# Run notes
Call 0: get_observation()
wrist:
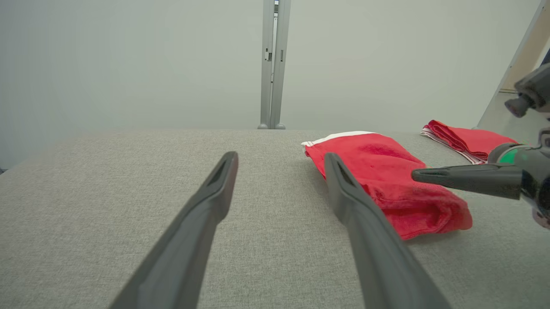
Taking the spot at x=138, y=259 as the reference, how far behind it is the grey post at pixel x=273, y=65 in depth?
49.9 cm
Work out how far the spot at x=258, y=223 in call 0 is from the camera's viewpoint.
24.0 cm
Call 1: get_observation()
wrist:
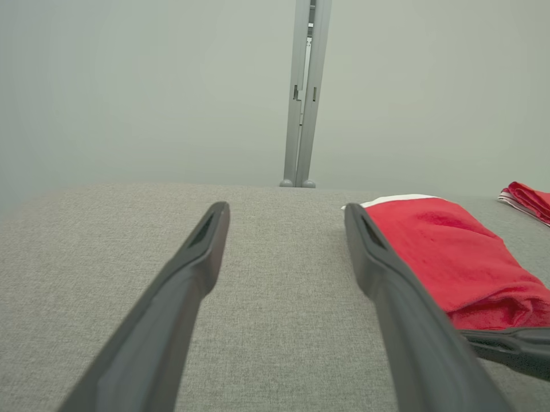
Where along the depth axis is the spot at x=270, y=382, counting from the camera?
20.7 cm
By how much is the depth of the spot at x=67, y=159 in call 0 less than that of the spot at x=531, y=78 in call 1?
37.1 cm
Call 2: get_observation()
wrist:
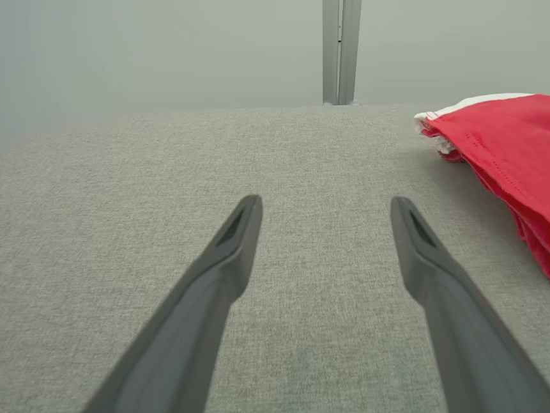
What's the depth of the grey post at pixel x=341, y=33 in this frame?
61.2 cm
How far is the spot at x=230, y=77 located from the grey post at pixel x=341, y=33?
25.5 cm
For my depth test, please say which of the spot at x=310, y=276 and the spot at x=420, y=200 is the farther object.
the spot at x=420, y=200
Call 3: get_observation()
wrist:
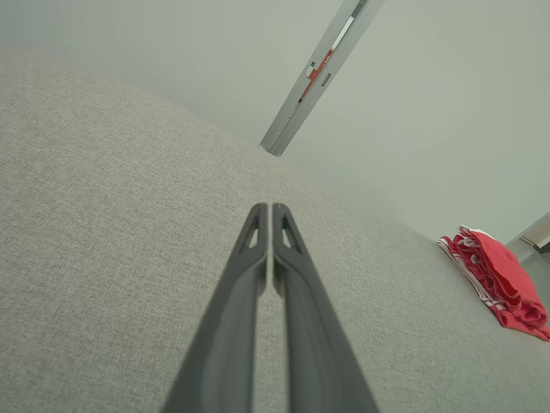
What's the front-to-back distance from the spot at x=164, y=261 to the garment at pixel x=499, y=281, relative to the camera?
25.2 cm
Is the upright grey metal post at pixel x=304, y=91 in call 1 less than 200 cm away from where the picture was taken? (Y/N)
Y
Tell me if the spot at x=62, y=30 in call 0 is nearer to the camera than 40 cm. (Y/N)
N
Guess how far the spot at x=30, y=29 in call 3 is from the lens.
61.2 cm
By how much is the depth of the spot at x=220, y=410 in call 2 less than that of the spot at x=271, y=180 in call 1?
67.0 cm
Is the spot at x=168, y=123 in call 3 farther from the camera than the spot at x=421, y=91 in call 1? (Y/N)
N
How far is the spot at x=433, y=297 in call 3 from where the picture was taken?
39.4 cm
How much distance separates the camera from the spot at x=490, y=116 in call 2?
20.5 cm
